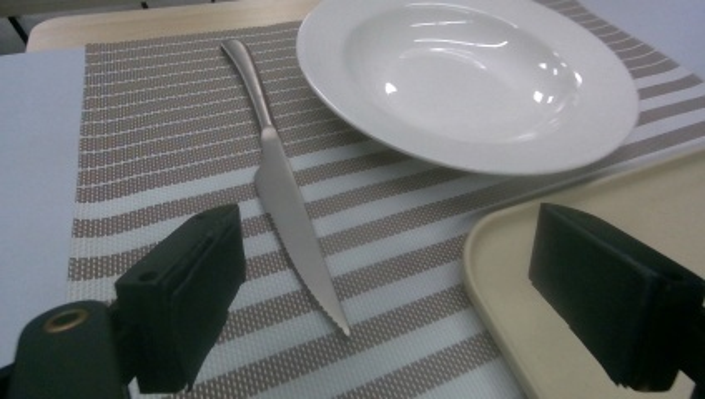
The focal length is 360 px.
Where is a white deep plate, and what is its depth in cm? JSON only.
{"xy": [478, 82], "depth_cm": 25.9}
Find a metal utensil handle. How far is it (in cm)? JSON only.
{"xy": [233, 45], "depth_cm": 26.0}
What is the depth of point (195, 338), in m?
0.069
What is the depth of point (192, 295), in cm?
6.9
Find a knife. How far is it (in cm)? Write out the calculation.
Pixel: (275, 183)
Opposite edges: (259, 198), (295, 185)
Size in the image = √((295 - 259)² + (198 - 185)²) = 38 px
Physical size ≈ 2.0 cm
Depth = focal length · physical size / size in the image = 360 · 2.0 / 38 = 18.9 cm
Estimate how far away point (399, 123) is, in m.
0.195
